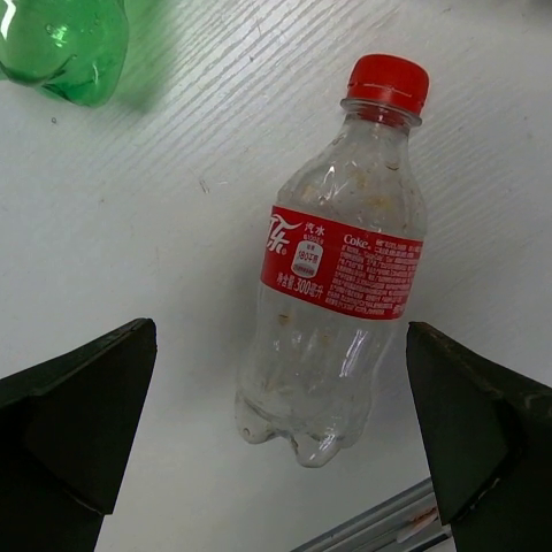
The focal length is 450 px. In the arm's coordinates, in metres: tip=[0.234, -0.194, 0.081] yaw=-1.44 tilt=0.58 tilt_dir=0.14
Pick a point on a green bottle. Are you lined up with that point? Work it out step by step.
Green bottle: at (64, 46)
Spot straight below the gripper: (281, 308)
Offset right in the image ≈ -0.068 m
Offset up in the image ≈ 0.090 m
Image right, in the arm's axes = (cos(yaw), sin(yaw)) = (cos(-1.44), sin(-1.44)) = (0.130, -0.991)
Image up, in the arm's axes = (-sin(yaw), cos(yaw)) = (0.991, 0.130)
Move = offset right · image right + offset up · image up = -0.068 · (0.130, -0.991) + 0.090 · (0.991, 0.130) = (0.080, 0.079) m
Target = tip + move = (0.234, -0.194) + (0.080, 0.079) = (0.314, -0.115) m
Distance to move = √(0.080² + 0.079²) = 0.112 m
Lined up (within 0.02 m)? 0.112 ≥ 0.02, so no
